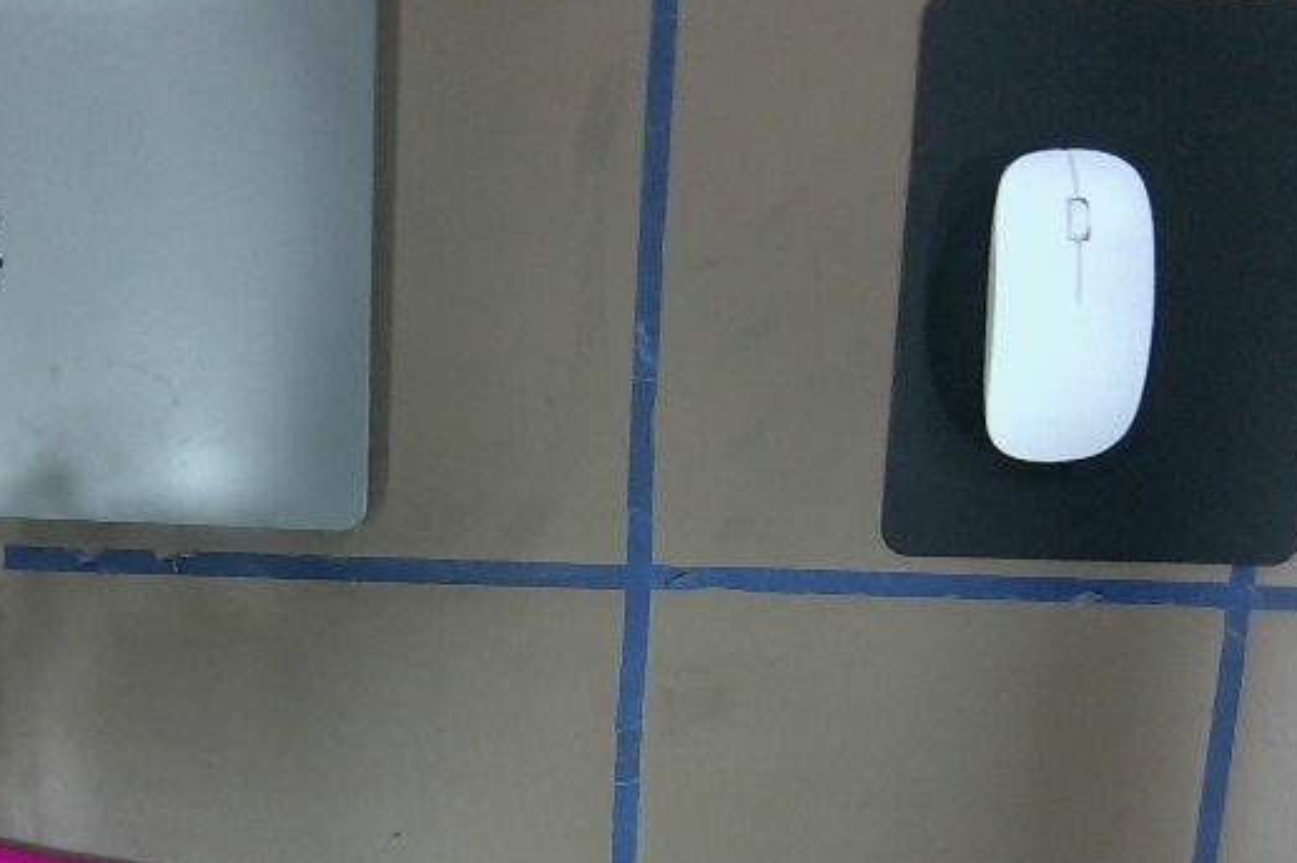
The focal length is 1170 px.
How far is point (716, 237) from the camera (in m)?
0.44
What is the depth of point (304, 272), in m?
0.43
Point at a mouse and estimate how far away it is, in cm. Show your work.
Location: (1069, 304)
Endpoints: (1065, 461), (1076, 150)
Apparent span = sqrt((1076 - 1065)^2 + (461 - 150)^2) = 311 px
Actual span ≈ 11.1 cm
Distance = focal length * actual span / apparent span = 1170 * 11.1 / 311 = 41.8 cm
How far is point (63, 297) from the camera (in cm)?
43.2
